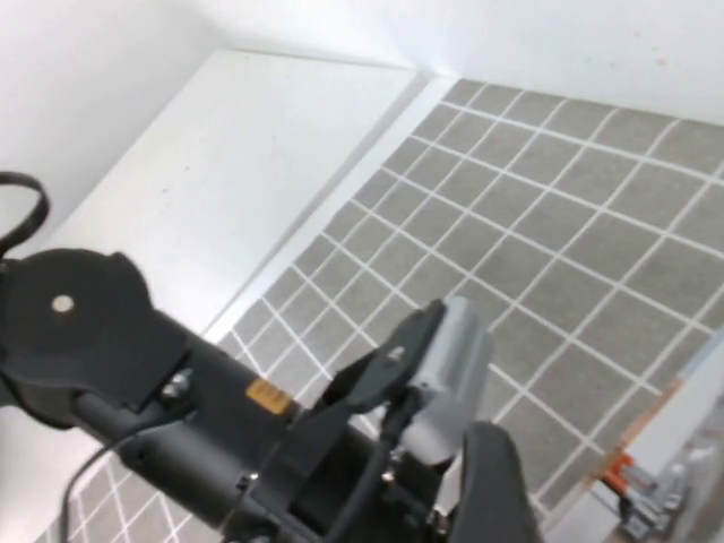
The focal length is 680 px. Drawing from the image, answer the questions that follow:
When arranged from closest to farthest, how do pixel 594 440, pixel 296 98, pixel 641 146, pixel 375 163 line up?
pixel 594 440
pixel 641 146
pixel 375 163
pixel 296 98

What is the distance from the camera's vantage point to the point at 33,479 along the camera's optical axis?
0.658 m

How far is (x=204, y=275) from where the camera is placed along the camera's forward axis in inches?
27.00

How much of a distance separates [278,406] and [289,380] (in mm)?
260

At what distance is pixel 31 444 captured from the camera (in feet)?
2.310

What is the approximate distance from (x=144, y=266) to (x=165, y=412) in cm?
59.0

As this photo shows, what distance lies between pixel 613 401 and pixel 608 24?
22.1 cm

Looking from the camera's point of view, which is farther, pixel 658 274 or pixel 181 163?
pixel 181 163

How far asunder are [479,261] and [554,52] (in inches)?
6.02

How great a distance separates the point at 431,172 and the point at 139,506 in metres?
0.341

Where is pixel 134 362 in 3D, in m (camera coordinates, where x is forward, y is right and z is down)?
(0.238, -0.078, 0.026)

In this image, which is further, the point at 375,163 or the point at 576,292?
the point at 375,163

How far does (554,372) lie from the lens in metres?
0.363

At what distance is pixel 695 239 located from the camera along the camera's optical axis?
1.169 ft

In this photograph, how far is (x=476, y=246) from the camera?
45.8 centimetres

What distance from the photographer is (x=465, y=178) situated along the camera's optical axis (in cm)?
50.9

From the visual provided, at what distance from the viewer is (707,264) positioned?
0.344 metres

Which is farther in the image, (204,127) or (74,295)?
(204,127)

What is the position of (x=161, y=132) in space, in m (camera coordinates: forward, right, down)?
(1.042, -0.300, -0.232)

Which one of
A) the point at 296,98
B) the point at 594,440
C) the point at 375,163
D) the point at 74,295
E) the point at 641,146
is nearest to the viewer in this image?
the point at 74,295

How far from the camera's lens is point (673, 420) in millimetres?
298

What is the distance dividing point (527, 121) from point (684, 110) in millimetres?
113

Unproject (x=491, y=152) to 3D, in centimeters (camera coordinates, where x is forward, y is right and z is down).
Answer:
(50.7, 9.7, -9.9)
